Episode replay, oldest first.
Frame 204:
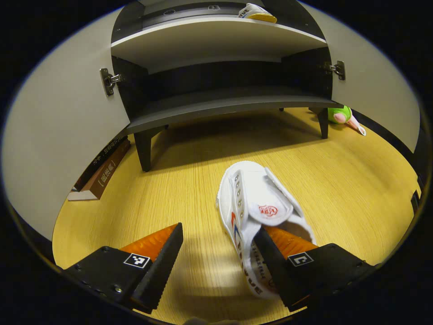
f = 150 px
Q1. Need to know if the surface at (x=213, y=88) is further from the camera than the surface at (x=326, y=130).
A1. yes

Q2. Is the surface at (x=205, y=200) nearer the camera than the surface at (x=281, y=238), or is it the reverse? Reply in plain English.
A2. The surface at (x=281, y=238) is closer to the camera.

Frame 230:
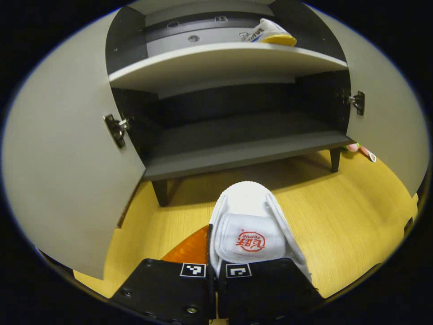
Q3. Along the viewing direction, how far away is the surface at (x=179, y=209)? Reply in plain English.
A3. The depth is 30.2 centimeters.

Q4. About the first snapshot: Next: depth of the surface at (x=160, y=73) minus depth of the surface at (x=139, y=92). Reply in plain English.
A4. It's 6.6 centimeters deeper.

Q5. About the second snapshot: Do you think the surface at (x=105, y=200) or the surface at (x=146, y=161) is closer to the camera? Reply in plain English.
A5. The surface at (x=105, y=200) sits closer.

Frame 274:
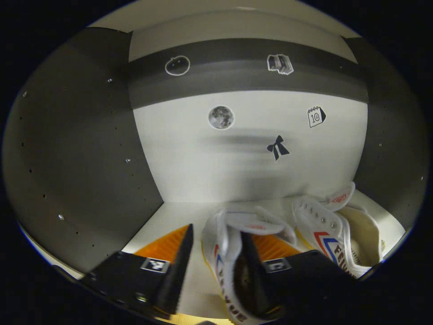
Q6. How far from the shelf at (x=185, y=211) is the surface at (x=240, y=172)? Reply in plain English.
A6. Close to 13.3 centimeters.

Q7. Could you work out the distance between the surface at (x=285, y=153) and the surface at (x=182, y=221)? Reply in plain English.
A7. Straight line: 22.4 centimeters.

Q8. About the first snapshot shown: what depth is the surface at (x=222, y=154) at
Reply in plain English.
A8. Its depth is about 30.4 centimeters.

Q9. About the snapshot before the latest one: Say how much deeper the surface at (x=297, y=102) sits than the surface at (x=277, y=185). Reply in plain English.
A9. The surface at (x=297, y=102) is 10.1 centimeters farther back.

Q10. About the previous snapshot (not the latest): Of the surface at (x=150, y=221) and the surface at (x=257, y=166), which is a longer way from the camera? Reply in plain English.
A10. The surface at (x=257, y=166) sits farther back.

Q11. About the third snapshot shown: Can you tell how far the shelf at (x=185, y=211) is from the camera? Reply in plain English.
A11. I'd say 25.8 centimeters.

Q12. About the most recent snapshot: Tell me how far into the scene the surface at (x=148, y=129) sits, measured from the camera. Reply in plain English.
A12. Roughly 22.4 centimeters from the viewpoint.

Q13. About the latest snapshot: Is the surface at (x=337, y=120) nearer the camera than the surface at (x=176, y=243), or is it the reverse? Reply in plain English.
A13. The surface at (x=176, y=243), I think.

